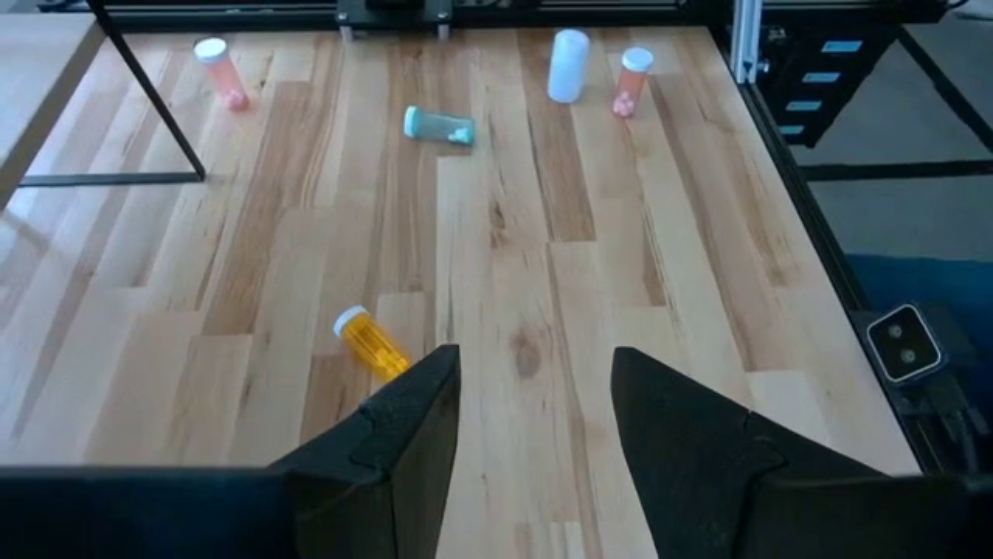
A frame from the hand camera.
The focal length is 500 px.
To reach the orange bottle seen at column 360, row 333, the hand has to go left.
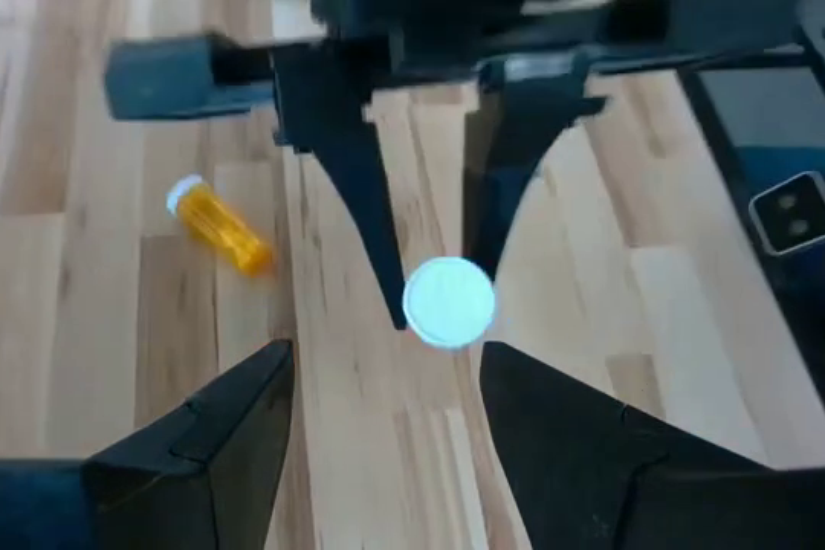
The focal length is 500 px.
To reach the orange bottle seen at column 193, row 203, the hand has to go left.
